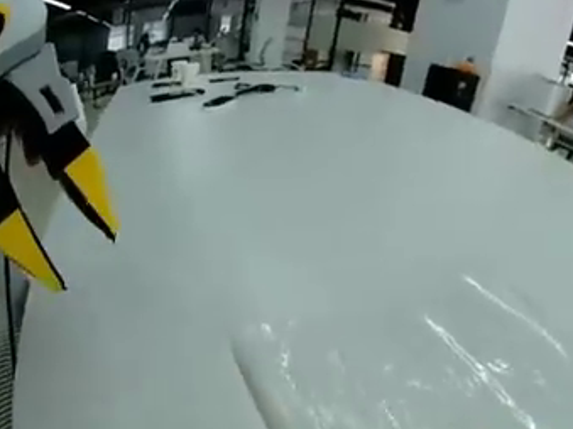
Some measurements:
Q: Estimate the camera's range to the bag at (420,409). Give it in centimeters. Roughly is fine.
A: 18 cm
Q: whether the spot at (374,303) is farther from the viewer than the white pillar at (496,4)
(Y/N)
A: N
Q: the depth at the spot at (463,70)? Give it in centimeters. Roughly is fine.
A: 218 cm
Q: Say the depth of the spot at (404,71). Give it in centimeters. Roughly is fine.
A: 281 cm
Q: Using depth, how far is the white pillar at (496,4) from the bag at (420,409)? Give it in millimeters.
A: 2711 mm
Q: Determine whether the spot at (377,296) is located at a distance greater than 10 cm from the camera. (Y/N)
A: Y
